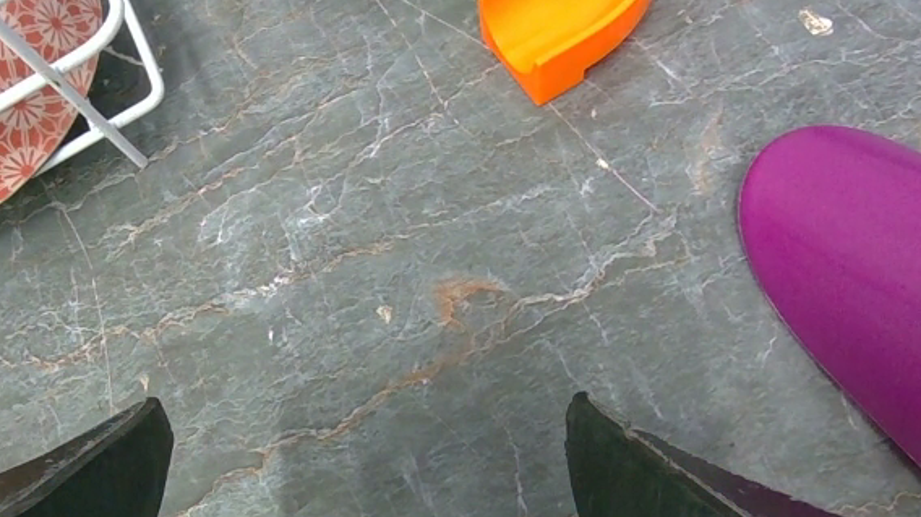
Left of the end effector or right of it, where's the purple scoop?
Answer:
Right
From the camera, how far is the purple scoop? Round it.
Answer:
15 cm
